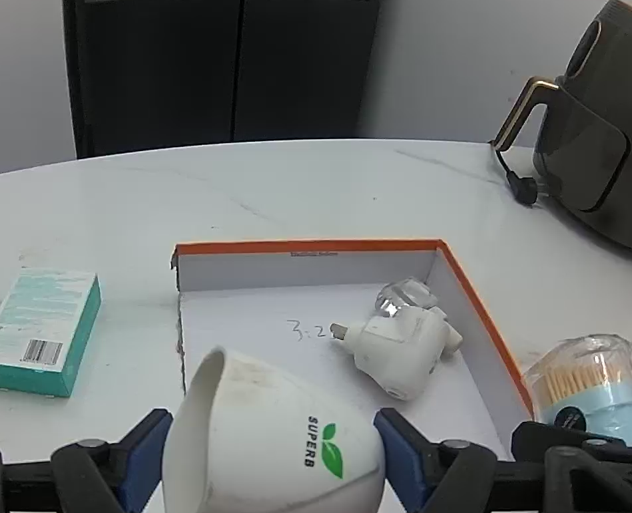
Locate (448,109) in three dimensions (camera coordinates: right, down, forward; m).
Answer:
(0.347, -0.387, 1.230)

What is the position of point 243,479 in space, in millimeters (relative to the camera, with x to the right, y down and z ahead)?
(-16, 49, 102)

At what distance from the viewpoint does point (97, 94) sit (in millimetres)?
1182

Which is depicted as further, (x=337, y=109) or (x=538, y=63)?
(x=337, y=109)

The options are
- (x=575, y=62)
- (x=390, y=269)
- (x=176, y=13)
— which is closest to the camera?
(x=390, y=269)

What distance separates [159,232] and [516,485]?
16.61 inches

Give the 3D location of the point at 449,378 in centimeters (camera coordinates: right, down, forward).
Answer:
(10.6, 9.4, 37.3)

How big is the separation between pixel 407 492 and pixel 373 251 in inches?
12.56

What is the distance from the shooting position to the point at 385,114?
4.939 ft

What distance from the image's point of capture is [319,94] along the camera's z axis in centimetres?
144.7

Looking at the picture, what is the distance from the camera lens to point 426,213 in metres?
0.553

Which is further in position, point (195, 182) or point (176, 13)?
point (176, 13)

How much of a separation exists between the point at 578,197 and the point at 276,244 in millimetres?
420

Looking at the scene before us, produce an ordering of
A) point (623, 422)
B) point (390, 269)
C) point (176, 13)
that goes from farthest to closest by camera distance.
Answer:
point (176, 13) → point (390, 269) → point (623, 422)

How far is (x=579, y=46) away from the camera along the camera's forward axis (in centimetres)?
55.8

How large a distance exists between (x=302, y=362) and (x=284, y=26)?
1147mm

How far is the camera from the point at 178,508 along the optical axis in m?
0.113

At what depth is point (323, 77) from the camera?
4.628 ft

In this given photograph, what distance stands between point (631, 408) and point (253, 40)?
130.6 centimetres

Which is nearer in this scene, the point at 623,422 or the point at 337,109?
the point at 623,422

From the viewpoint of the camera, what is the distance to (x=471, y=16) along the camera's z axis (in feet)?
3.505

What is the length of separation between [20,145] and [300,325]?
44.77 inches

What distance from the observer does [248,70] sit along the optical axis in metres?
1.309
